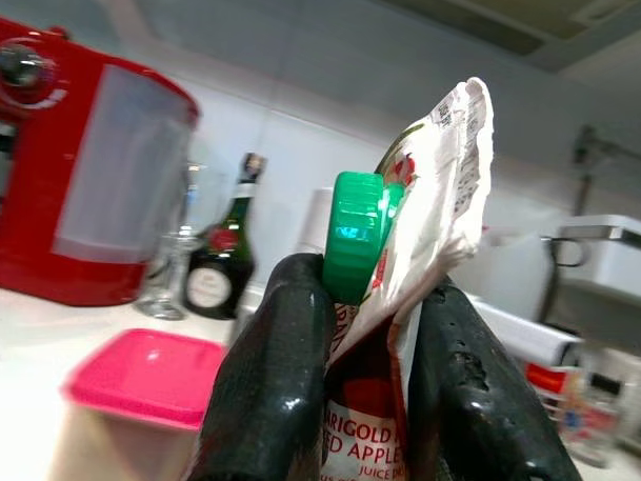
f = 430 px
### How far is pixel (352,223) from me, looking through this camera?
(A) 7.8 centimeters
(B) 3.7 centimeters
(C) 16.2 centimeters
A

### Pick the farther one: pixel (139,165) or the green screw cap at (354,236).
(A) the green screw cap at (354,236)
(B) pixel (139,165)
B

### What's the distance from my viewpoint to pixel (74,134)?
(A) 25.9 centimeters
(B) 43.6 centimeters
B

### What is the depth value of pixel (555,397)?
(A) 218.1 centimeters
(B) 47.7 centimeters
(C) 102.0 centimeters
B

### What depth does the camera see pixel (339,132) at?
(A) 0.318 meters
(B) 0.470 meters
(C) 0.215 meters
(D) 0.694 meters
D

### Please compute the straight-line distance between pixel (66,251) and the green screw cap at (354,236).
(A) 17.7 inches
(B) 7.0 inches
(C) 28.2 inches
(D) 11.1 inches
A

